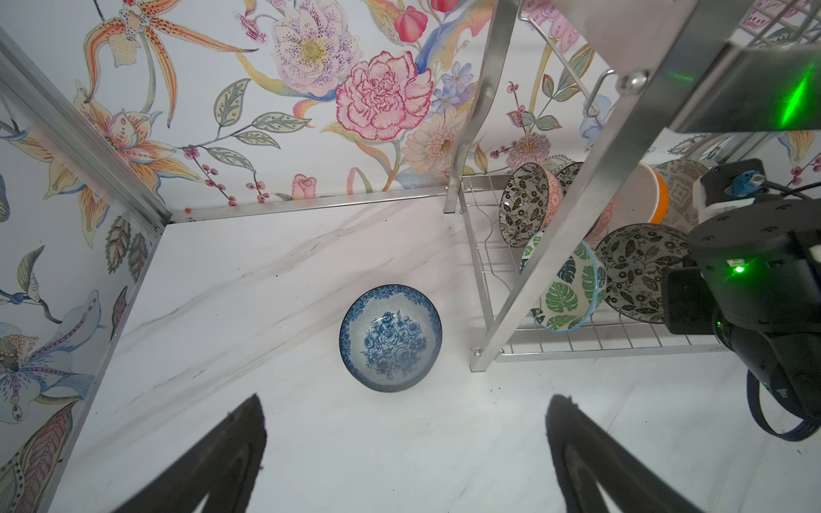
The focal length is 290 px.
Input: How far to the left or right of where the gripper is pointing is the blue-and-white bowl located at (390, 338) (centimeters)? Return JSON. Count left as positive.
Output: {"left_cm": 2.1}
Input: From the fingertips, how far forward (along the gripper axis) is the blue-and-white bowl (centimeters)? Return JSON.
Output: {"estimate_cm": 22.1}
